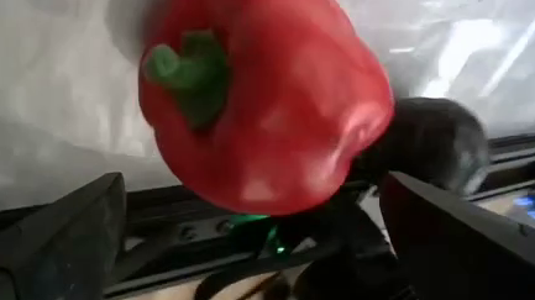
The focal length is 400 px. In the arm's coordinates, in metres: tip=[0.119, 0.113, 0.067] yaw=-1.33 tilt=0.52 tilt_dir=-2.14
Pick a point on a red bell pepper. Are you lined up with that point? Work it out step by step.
Red bell pepper: pixel (262, 84)
Where the gripper would land: (224, 137)
Offset right in the image ≈ 0.013 m
Offset up in the image ≈ 0.018 m
Image right, in the arm's axes = (cos(yaw), sin(yaw)) = (cos(-1.33), sin(-1.33)) = (0.238, -0.971)
Image up, in the arm's axes = (-sin(yaw), cos(yaw)) = (0.971, 0.238)
Move = offset right × image right + offset up × image up = 0.013 × (0.238, -0.971) + 0.018 × (0.971, 0.238) = (0.021, -0.008) m
New position = tip + move = (0.119, 0.113) + (0.021, -0.008) = (0.140, 0.105) m
Distance to move = √(0.021² + (-0.008)²) = 0.022 m
Lined up (within 0.02 m)? 0.022 ≥ 0.02, so no
